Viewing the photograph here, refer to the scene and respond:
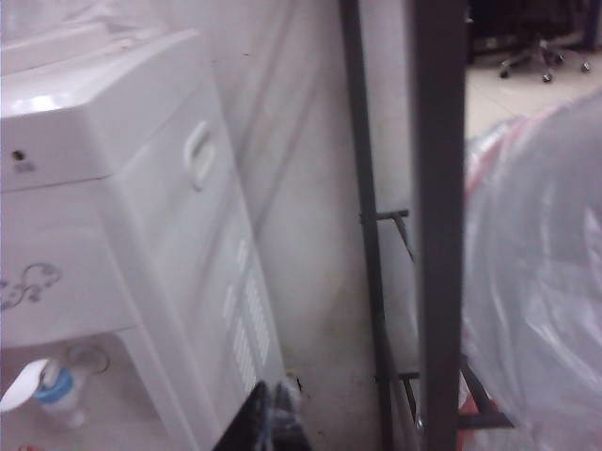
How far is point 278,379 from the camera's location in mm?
634

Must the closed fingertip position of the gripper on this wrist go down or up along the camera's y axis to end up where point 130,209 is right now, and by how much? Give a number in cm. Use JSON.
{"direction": "up", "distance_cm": 4.5}

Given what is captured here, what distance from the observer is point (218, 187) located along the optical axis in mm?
431

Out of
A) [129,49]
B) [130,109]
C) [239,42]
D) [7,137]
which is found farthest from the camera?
[239,42]

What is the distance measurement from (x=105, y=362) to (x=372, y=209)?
14.05 inches

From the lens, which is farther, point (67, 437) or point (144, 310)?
point (67, 437)

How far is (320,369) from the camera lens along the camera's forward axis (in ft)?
2.358

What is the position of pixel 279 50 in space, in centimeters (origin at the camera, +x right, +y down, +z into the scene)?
(-2.9, -18.8, 46.3)

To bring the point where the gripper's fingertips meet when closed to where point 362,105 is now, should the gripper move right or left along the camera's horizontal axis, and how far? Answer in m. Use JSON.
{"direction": "right", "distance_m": 0.073}

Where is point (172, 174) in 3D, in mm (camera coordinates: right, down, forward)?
(-96, -36, 307)

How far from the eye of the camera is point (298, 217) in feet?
1.866

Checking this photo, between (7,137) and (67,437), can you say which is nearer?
(7,137)

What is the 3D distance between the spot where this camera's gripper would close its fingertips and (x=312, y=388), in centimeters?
69.2

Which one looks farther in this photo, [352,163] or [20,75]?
[352,163]

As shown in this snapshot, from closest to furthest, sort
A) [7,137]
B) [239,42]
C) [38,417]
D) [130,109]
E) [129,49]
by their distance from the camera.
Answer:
[7,137] < [130,109] < [129,49] < [38,417] < [239,42]

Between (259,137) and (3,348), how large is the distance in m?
0.326

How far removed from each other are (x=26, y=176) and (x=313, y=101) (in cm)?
33.1

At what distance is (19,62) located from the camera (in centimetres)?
27.8

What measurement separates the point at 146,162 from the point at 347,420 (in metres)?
0.682

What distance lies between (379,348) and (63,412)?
47.7 centimetres

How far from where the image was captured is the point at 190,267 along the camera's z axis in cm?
32.2

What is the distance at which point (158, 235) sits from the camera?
0.889 feet

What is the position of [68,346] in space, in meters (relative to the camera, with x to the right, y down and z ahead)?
(-0.168, 0.086, 0.303)

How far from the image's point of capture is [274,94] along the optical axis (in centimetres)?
48.7

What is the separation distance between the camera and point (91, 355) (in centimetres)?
32.3

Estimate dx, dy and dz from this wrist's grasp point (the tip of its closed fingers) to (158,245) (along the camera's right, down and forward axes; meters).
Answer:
(-0.084, -0.024, 0.173)
